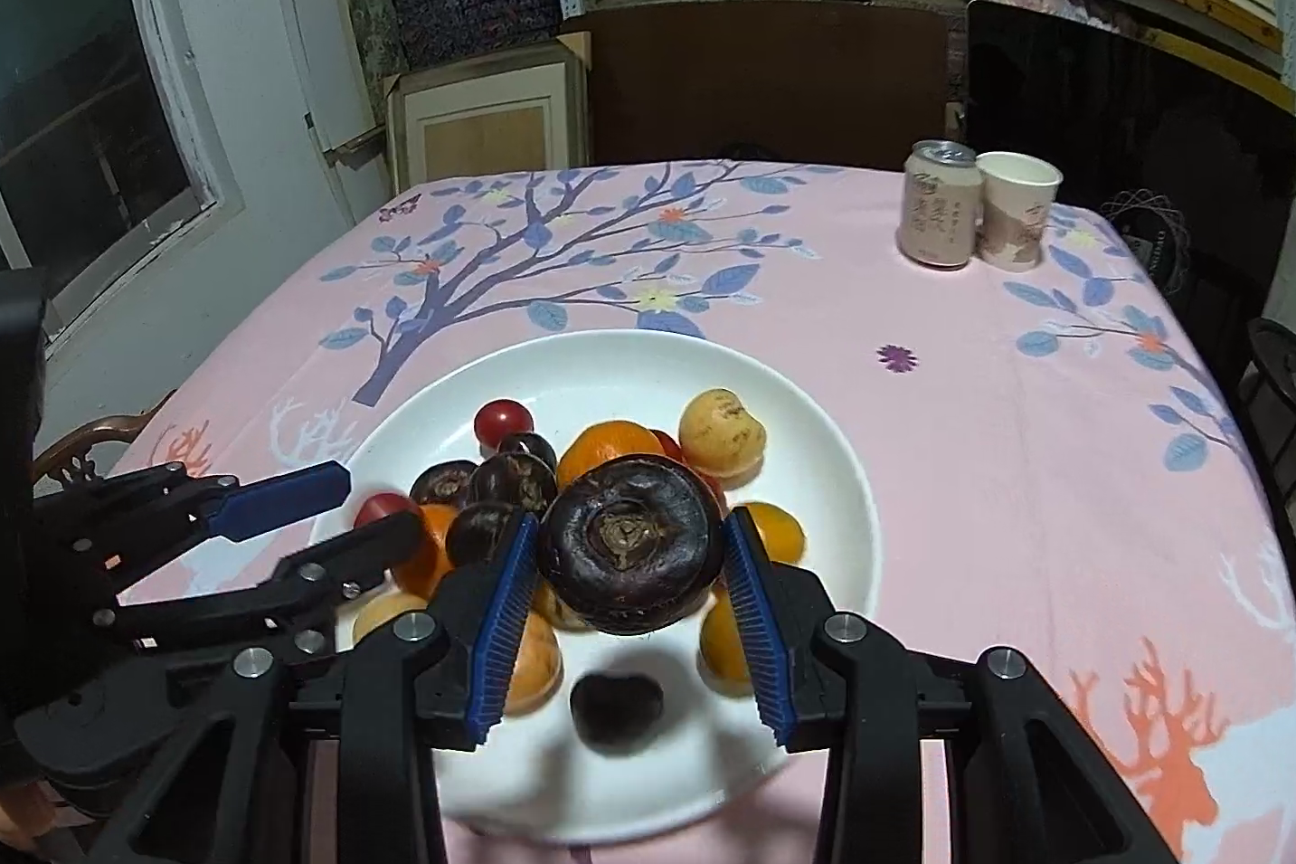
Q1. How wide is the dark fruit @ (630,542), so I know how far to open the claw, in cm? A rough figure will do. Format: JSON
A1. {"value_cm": 4}

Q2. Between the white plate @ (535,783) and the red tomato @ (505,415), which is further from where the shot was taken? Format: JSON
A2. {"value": "red tomato"}

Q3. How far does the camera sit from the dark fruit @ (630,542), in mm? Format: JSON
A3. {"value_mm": 118}

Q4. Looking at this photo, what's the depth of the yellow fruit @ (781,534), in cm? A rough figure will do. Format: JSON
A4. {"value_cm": 21}

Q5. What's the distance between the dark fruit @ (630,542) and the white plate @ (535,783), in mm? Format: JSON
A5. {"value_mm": 129}

